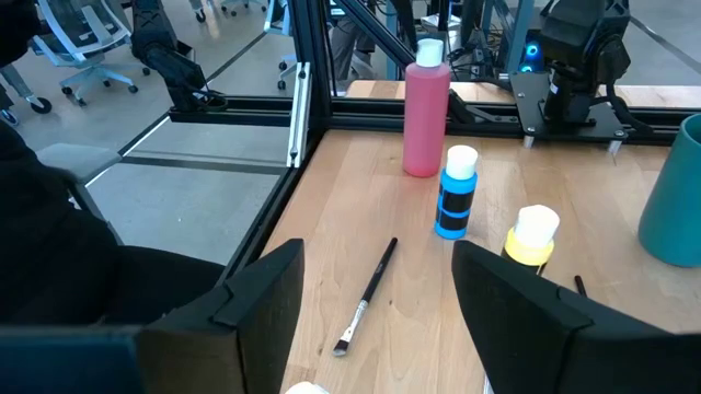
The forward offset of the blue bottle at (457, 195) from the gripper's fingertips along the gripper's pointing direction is 221 millimeters.
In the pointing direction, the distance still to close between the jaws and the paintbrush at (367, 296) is 176 millimeters.
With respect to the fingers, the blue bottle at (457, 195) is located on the right.
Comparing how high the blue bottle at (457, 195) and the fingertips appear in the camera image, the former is higher.
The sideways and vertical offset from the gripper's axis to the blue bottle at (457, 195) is 92 millimeters right and 64 millimeters down.
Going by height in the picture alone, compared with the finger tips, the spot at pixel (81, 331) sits lower.
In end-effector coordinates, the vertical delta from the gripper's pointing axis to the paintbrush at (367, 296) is 145 millimeters down.
